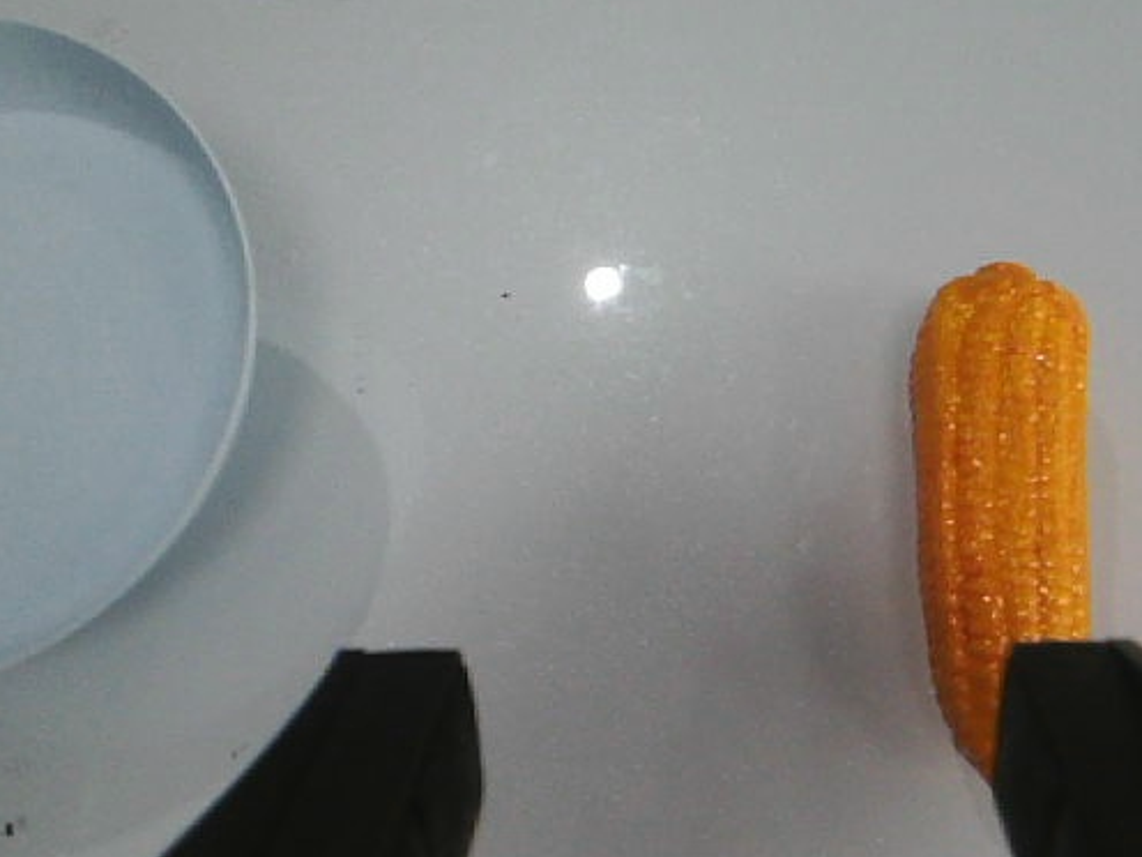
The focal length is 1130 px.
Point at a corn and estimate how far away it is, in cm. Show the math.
Position in the image: (1002, 337)
Endpoints: (920, 521), (1088, 519)
Apparent size = √((1088 - 920)² + (521 - 519)²) = 168 px
True size ≈ 4.0 cm
Depth = focal length · true size / apparent size = 1130 · 4.0 / 168 = 26.9 cm
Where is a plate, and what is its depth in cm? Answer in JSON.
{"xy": [116, 268], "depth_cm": 38.6}
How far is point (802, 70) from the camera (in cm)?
39.0
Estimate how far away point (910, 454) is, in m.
0.330
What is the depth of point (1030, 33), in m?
0.385
